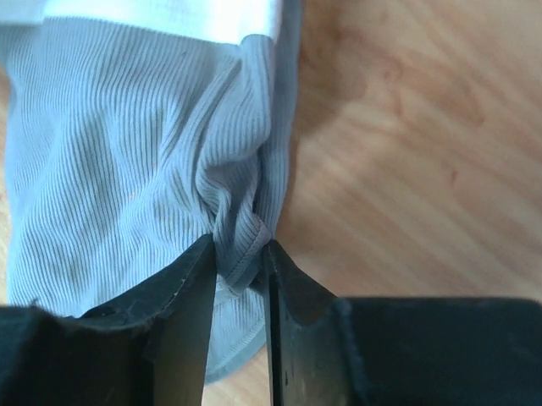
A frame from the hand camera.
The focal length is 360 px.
Point [168, 382] is how far from the camera?
Answer:
7.5 centimetres.
Tell me the distance from the camera to point [454, 155].
Answer:
12.2 centimetres.
What's the z-distance of point [267, 253] from the camera?
Answer:
12.9 centimetres.
Farther one, point [190, 127] or point [51, 204]?
Answer:
Point [51, 204].
